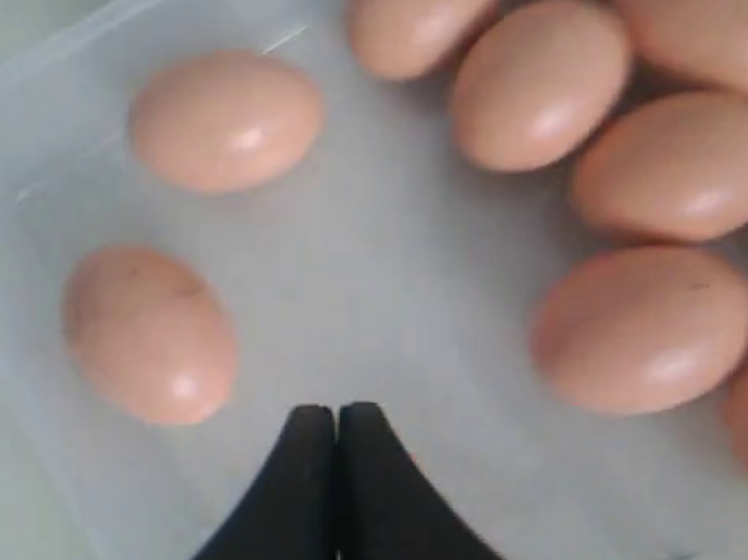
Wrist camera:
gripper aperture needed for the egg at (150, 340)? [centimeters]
6.0 centimeters
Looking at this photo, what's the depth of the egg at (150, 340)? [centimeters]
20.5 centimeters
